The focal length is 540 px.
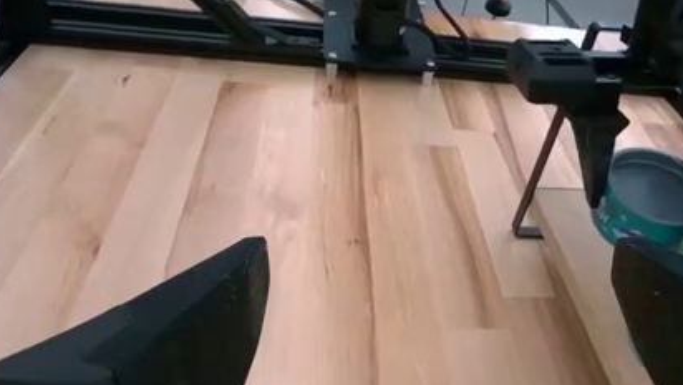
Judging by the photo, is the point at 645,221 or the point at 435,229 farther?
the point at 435,229

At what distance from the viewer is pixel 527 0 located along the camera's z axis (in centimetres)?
277.7

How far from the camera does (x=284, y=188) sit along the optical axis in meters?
0.444

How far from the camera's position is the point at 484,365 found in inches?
13.20

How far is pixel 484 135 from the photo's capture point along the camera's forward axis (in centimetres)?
52.6

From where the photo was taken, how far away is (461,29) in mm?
687

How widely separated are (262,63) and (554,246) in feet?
1.218

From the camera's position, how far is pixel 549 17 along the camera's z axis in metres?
2.641

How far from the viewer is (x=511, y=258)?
40.4cm

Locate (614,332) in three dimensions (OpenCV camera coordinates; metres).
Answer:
(0.167, 0.086, 0.315)

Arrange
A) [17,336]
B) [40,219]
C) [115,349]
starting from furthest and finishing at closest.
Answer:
[40,219] > [17,336] > [115,349]

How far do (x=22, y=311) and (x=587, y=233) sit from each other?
36.6 centimetres

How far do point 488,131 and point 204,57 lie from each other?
0.311m

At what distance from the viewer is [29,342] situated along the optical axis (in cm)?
32.7

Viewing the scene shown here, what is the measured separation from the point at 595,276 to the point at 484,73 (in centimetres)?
32.7

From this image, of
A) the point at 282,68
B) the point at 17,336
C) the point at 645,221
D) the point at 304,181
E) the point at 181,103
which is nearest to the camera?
the point at 645,221

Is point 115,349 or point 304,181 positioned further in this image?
point 304,181

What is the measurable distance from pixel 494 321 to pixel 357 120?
0.803ft

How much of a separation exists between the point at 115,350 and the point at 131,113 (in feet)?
1.551

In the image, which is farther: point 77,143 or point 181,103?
point 181,103

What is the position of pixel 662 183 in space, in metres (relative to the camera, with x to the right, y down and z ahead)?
(0.203, -0.005, 0.319)

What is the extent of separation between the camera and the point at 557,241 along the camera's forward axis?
0.361 metres

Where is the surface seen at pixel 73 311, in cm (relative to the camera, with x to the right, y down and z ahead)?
(-15.9, 7.0, 34.4)
